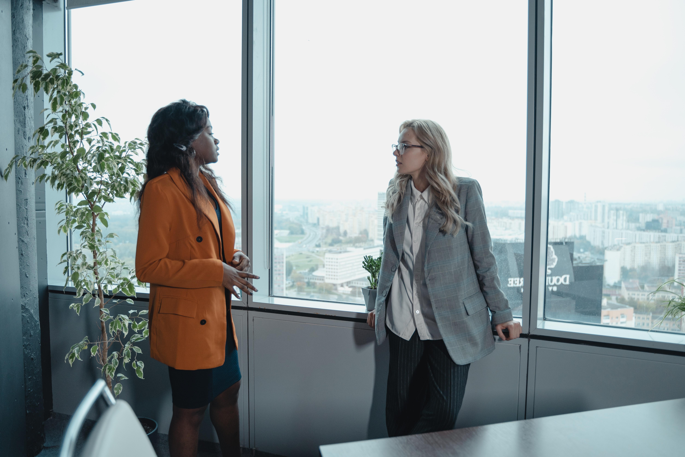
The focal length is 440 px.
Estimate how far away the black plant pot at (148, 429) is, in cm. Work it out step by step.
Edge pixels: (138, 417), (153, 445)
Physical size ≈ 18.8 cm
Apparent size = √((153 - 138)² + (445 - 417)²) = 32 px
Depth = focal length × physical size / apparent size = 440 × 18.8 / 32 = 258.5 cm
